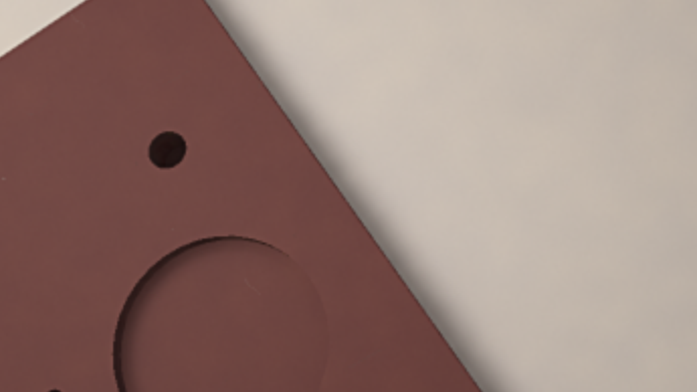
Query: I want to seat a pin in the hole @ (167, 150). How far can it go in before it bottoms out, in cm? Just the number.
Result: 1.1
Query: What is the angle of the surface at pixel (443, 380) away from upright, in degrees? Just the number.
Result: 90
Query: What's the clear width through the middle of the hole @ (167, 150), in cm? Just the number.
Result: 1.0
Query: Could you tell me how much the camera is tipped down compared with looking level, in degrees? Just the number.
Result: 71
